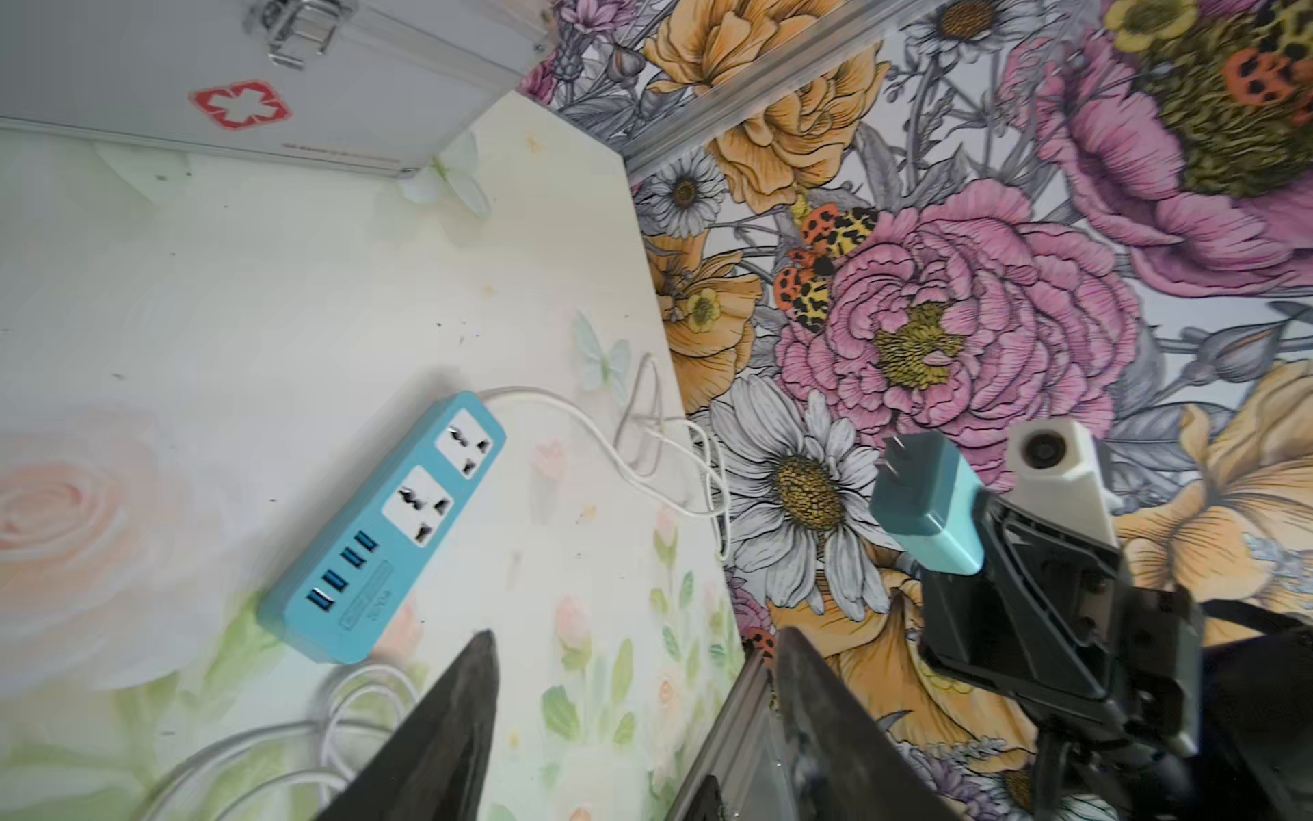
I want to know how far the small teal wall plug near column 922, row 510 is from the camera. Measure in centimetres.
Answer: Looks like 17.9 cm.
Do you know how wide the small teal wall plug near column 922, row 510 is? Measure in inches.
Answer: Probably around 1.7 in.
